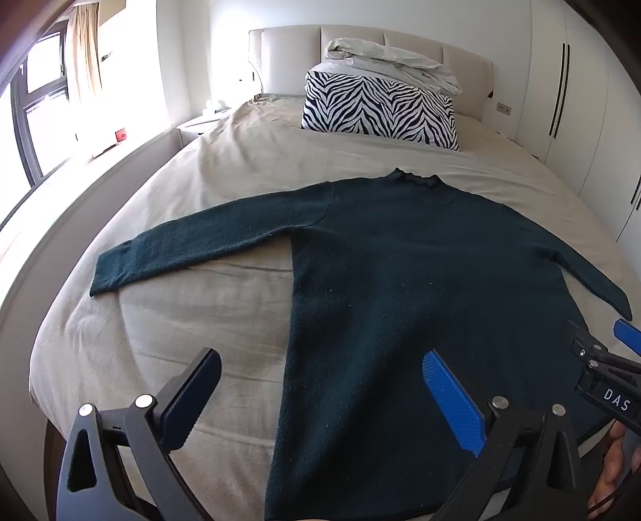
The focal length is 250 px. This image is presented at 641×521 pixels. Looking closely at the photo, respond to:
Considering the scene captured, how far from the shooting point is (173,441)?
2.21 inches

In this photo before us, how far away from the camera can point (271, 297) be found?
10.67 inches

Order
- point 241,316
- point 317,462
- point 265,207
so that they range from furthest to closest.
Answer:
point 265,207
point 241,316
point 317,462

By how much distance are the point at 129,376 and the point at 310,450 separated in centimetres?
20.3

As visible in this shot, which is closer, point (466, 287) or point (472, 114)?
point (466, 287)

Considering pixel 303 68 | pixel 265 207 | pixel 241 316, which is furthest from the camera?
pixel 303 68

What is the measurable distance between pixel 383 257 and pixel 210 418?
0.269m

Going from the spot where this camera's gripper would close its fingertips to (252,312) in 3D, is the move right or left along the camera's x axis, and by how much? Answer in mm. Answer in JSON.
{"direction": "left", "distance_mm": 70}

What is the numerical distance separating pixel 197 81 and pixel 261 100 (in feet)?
3.274

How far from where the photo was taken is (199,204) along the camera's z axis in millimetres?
400

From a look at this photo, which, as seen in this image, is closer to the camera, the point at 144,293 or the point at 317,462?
the point at 317,462

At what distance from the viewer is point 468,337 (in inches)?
8.73

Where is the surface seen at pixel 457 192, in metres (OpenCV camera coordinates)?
(0.293, -0.175, 0.435)

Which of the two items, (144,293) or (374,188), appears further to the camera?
(374,188)

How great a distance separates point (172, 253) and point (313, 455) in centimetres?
30.3

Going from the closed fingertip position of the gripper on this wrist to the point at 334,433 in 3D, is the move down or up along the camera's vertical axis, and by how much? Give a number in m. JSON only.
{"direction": "down", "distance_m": 0.089}

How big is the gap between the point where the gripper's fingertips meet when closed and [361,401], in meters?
0.095

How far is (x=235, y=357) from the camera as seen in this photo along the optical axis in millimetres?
221

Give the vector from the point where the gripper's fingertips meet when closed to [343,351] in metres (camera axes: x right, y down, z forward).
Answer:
(0.024, 0.036, 0.091)

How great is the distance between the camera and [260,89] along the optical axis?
65.77 inches

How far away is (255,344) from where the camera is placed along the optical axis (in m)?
0.232

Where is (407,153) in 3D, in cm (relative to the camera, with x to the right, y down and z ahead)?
(25.5, -34.9, 60.7)

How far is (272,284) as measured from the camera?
0.284m

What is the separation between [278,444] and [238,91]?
2505mm

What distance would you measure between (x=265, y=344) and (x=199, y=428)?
0.107m

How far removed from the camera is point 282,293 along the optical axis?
275mm

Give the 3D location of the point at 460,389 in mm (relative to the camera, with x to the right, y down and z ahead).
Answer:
(54, 43, 74)
